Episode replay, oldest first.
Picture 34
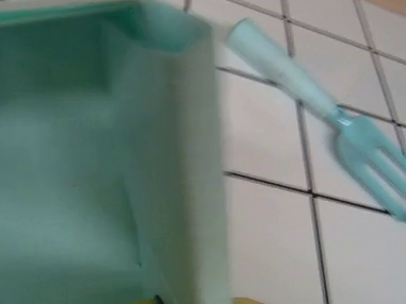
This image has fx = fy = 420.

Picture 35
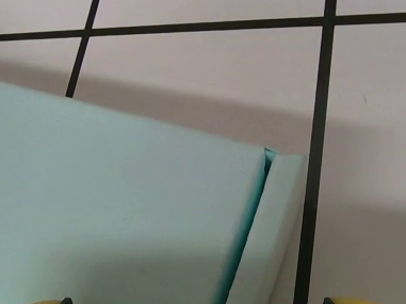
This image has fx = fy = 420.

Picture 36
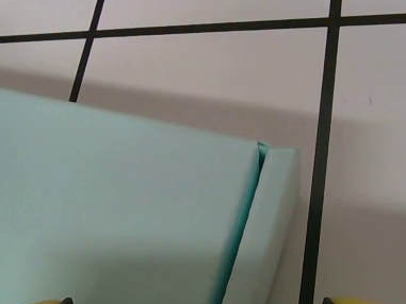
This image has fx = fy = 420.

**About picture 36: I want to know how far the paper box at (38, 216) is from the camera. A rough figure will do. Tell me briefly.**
106 millimeters from the camera.

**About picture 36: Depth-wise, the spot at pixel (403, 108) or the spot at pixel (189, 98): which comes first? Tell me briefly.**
It's the spot at pixel (403, 108).

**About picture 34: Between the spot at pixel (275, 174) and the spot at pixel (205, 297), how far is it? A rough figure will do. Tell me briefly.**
About 225 millimeters apart.

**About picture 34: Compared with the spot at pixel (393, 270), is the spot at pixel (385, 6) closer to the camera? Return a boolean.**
False

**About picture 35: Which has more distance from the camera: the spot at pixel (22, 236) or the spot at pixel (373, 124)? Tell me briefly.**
The spot at pixel (373, 124) is further.

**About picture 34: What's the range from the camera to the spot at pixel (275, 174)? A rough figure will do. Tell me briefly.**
It's 287 millimeters away.

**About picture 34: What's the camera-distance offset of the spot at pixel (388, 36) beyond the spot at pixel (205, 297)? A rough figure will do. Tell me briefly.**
Approximately 406 millimeters.

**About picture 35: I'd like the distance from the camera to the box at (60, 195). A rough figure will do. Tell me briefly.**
The depth is 106 millimeters.

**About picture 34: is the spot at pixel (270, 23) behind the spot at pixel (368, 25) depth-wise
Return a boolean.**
False

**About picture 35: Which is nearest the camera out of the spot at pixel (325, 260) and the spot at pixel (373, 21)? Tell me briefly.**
I'd say the spot at pixel (325, 260).

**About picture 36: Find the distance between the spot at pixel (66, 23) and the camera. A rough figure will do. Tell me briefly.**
Roughly 189 millimeters from the viewpoint.

